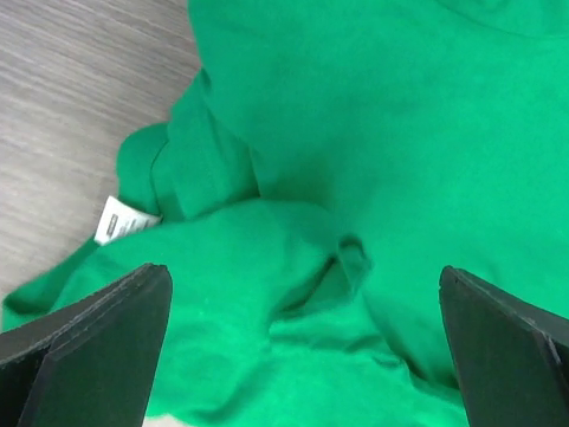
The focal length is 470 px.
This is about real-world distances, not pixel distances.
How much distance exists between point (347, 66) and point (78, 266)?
7.40 inches

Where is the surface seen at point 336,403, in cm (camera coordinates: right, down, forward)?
(3.5, 12.8, 30.9)

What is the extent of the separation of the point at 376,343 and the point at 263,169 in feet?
0.531

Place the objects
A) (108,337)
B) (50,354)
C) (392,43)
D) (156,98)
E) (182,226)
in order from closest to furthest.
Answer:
(50,354) → (108,337) → (392,43) → (182,226) → (156,98)

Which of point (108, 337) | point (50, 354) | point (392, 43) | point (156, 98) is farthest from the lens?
point (156, 98)

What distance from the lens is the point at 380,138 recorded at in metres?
0.205

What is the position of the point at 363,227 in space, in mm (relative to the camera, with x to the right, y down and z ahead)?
(38, 7, 219)

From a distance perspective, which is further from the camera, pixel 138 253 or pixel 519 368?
pixel 138 253

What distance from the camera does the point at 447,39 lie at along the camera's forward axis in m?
0.209

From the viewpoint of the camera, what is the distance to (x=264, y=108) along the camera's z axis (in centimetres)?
19.5

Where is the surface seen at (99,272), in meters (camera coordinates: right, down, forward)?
(-0.102, 0.033, 0.265)

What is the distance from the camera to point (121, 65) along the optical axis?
0.263 meters

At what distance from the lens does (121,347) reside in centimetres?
11.2

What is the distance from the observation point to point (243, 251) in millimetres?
247

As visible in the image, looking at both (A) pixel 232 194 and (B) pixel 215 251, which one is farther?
(B) pixel 215 251

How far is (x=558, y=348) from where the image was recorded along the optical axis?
0.078 meters

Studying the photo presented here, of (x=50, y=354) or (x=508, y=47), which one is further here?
(x=508, y=47)

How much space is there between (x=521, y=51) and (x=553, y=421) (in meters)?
0.189

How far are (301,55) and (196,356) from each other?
19.2cm

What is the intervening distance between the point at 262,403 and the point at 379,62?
0.718 ft

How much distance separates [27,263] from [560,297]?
12.83 inches

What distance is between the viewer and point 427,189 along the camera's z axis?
0.698ft

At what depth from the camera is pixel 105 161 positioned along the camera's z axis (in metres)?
0.272
